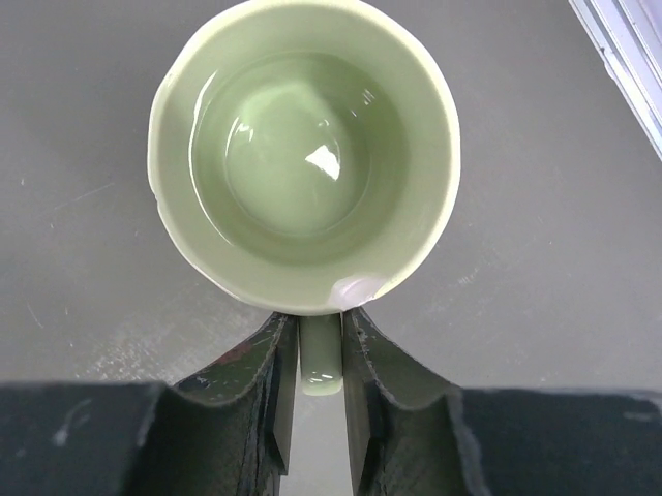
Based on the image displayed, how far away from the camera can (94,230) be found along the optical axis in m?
0.195

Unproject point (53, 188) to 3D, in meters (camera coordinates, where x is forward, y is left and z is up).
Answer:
(0.189, 0.131, 0.030)

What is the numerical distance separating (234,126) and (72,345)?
0.149 meters

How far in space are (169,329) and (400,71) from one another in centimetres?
16.7

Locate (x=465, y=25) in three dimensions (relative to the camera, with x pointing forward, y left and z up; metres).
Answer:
(0.195, -0.066, 0.110)

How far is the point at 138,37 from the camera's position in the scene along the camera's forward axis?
0.591 ft

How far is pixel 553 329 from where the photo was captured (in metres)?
0.236

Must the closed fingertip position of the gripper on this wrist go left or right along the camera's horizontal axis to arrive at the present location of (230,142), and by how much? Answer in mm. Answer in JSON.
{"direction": "left", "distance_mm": 32}

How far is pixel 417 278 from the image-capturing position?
219 mm

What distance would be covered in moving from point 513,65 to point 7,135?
24.3cm

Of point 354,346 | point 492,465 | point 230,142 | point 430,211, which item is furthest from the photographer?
point 230,142

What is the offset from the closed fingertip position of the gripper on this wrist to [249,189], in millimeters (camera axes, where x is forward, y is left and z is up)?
(3, 27, 43)

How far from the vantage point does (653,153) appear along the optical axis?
0.220 meters

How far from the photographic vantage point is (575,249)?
0.743 ft

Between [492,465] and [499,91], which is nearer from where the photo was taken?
[492,465]

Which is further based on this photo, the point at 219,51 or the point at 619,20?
the point at 619,20

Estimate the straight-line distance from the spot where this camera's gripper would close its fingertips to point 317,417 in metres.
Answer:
0.110

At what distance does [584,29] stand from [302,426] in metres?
0.258

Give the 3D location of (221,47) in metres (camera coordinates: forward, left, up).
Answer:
(0.111, 0.030, 0.057)

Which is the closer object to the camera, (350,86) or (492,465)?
(492,465)

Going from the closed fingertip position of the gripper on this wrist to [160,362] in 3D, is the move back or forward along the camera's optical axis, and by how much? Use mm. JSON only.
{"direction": "forward", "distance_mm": 63}

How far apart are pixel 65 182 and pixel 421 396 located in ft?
0.636

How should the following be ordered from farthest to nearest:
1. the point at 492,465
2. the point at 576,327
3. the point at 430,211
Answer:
the point at 576,327
the point at 430,211
the point at 492,465

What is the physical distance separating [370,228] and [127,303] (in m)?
0.134

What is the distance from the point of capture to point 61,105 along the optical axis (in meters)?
0.182

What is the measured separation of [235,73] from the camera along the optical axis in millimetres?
124

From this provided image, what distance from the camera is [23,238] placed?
0.191m
